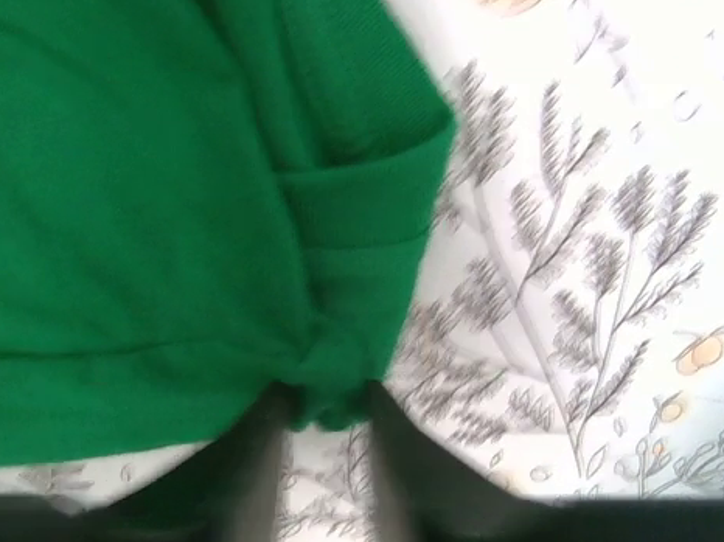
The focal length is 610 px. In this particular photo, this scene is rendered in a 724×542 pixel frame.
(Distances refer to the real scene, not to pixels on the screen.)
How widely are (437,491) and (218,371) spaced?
78 mm

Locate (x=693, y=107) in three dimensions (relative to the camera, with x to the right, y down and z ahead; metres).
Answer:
(0.074, -0.036, 0.143)

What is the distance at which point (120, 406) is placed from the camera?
0.142 m

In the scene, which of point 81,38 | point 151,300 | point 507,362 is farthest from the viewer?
point 507,362

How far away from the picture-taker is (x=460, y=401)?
0.537ft

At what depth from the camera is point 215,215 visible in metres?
0.131

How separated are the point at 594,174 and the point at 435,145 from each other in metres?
0.041

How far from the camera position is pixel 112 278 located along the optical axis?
13.3 cm

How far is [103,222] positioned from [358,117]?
58mm

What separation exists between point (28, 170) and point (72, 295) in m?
0.028

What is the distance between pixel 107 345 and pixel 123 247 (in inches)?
0.98

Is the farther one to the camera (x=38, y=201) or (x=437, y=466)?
(x=38, y=201)

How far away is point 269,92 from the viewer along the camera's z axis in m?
0.123

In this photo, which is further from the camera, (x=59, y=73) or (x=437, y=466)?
(x=59, y=73)

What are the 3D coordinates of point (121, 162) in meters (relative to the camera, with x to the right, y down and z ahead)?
(-0.050, -0.022, 0.125)

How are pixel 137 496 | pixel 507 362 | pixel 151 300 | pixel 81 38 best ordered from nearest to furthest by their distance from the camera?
pixel 137 496, pixel 81 38, pixel 151 300, pixel 507 362

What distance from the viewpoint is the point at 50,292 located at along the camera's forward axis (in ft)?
0.431

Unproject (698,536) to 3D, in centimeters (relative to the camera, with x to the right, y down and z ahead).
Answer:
(1.8, 1.4, 3.3)

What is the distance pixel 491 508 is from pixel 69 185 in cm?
10.4

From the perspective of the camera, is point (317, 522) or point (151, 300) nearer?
point (151, 300)

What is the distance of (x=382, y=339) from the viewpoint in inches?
5.83

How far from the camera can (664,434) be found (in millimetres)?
180

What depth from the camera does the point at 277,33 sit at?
0.119 meters
